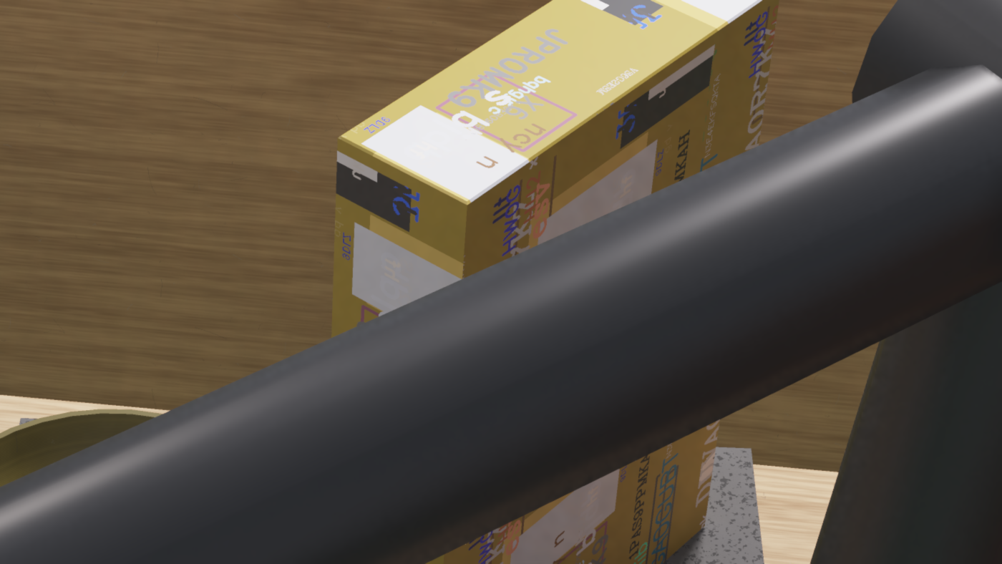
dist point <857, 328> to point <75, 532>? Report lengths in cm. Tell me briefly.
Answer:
Close to 19.5 centimetres.
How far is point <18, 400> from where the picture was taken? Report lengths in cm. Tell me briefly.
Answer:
It's about 131.8 centimetres away.
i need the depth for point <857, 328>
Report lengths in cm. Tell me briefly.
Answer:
Around 67.6 centimetres.
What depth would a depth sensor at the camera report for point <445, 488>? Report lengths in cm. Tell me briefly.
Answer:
It's 63.0 centimetres away.
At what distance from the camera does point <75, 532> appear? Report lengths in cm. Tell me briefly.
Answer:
The camera is 60.1 centimetres from point <75, 532>.
